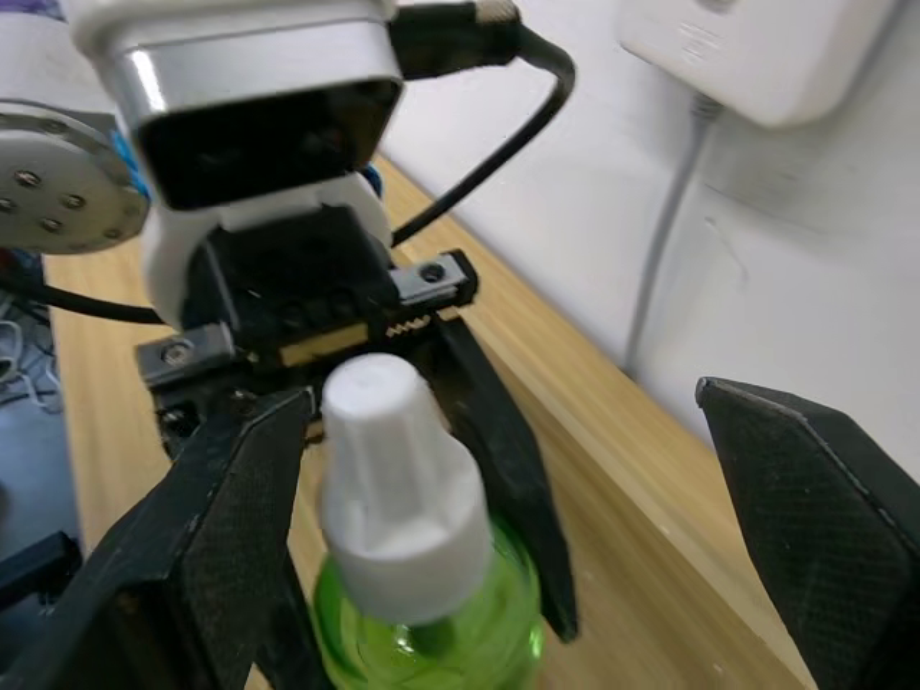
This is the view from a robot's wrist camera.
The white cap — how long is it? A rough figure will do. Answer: 4 cm.
